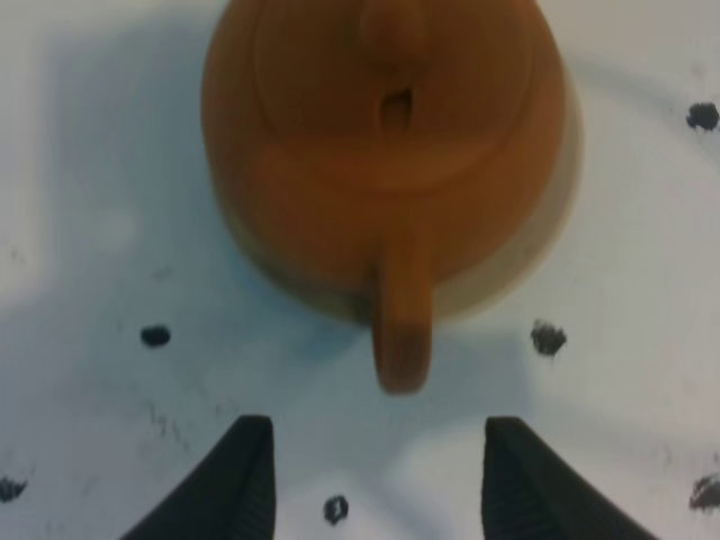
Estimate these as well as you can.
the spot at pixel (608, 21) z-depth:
0.213 m
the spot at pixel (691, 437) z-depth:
0.196 m
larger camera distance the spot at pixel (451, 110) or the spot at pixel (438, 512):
The spot at pixel (438, 512)
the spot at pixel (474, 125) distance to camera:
0.141 m
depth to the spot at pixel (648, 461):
0.195 m
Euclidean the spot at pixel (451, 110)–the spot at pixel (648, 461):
0.121 m
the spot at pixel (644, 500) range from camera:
0.194 m
